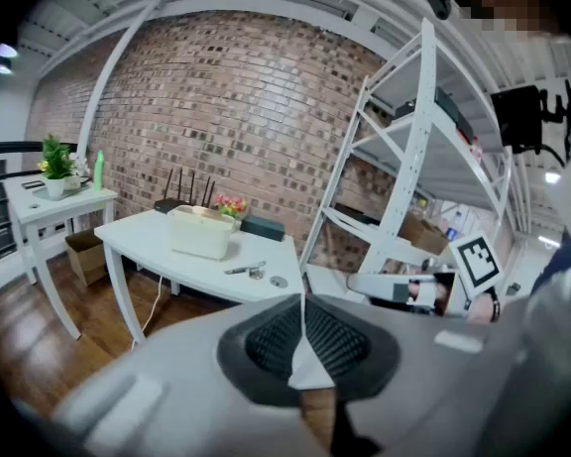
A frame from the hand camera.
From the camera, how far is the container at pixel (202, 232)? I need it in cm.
Around 42.4 cm.

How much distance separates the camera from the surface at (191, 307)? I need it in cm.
The camera is 82.5 cm from the surface at (191, 307).

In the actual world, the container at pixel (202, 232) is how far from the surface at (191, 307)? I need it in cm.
Around 73.2 cm, point to point.

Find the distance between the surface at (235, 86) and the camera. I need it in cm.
68.3 cm, roughly.

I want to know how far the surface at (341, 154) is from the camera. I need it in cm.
Somewhere near 78.1 cm.

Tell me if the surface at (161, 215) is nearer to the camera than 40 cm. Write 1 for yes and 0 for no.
0

